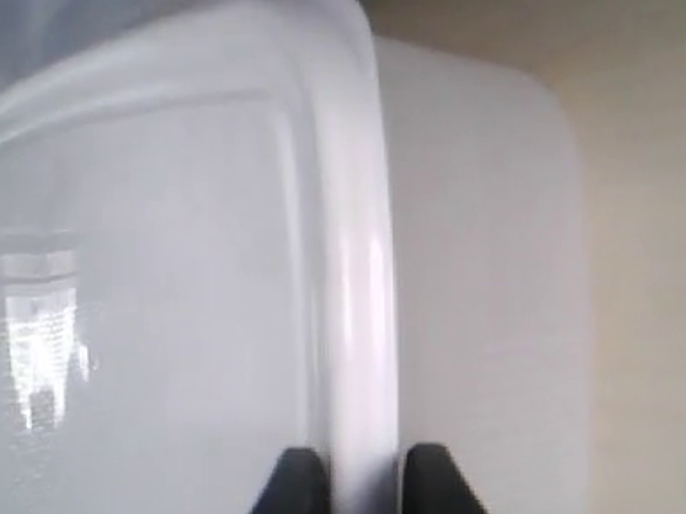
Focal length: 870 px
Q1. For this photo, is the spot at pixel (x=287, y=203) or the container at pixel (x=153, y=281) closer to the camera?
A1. the spot at pixel (x=287, y=203)

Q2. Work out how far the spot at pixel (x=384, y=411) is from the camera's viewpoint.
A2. 11.6 cm

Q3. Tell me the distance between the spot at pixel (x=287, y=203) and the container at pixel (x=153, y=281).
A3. 5.0 cm

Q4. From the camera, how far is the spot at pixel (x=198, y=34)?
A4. 14.8 cm

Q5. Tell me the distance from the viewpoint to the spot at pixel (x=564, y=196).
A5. 16.4 cm

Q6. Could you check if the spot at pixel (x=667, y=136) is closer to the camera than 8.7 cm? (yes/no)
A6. no

